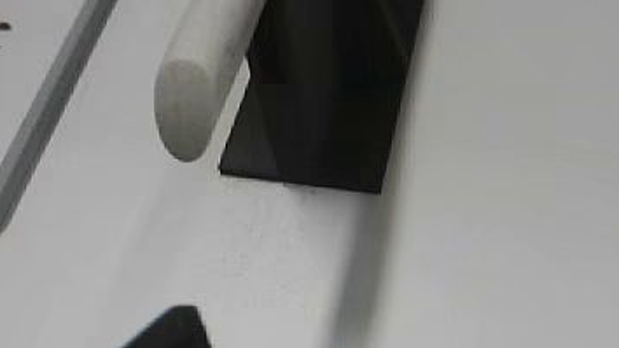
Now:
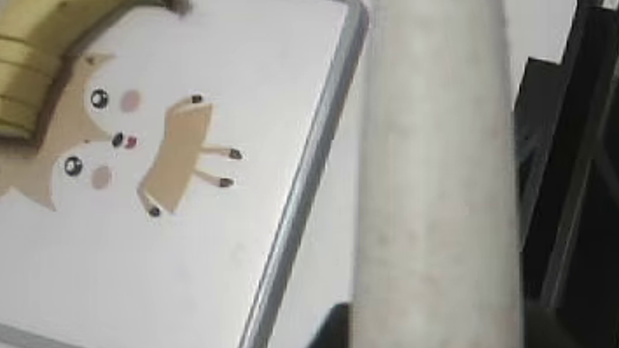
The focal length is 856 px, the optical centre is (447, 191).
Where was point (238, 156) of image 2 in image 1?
[7, 28]
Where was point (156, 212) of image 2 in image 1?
out of view
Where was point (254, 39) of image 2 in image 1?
out of view
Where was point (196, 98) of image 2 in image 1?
out of view
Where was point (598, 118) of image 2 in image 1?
out of view
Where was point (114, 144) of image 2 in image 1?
out of view
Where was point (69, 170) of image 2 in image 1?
out of view
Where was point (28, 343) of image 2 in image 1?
out of view
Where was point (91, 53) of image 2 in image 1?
out of view
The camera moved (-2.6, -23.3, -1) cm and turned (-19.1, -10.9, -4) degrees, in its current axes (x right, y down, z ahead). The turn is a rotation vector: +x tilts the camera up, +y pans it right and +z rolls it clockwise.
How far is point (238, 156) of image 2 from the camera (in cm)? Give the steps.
In image 1: (7, 28)
Lens distortion: small
Corrected for the turn = (7, 28) rotated by (19.1, 10.9, 4) degrees = (178, -302)
Parallax in y = -302 - 156 = -458 px
Pixels from centre = -302 - 191 = -493 px
Depth = (focal length × move down - pixels from centre × move ahead) / parallax = (856 × (-23.3) - (-493) × (-1)) / (-458) = (-19944.8 - 493) / (-458) = -20437.8 / (-458) = 44.6 cm
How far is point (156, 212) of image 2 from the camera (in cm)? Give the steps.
In image 1: out of view, so can't triangulate
Estimated depth ≈ 44.5 cm
